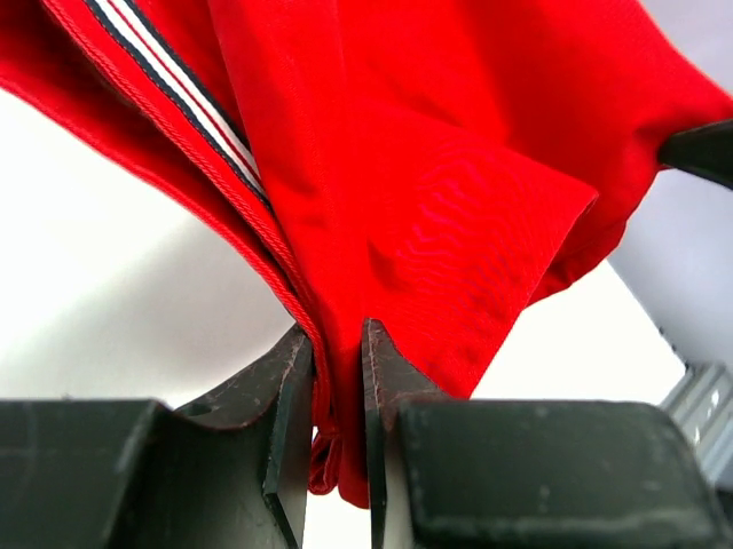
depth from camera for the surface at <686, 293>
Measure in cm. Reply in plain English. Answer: The camera sees the surface at <686, 293> at a depth of 61.5 cm.
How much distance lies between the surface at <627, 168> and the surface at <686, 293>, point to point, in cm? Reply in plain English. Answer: The straight-line distance between the surface at <627, 168> and the surface at <686, 293> is 52.5 cm.
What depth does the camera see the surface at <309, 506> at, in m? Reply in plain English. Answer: Along the camera's viewing axis, the surface at <309, 506> is 0.404 m out.
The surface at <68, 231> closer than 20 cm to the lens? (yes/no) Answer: no
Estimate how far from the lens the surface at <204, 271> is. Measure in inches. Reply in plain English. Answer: The camera sees the surface at <204, 271> at a depth of 17.6 in.
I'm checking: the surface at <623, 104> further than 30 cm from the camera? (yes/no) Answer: no
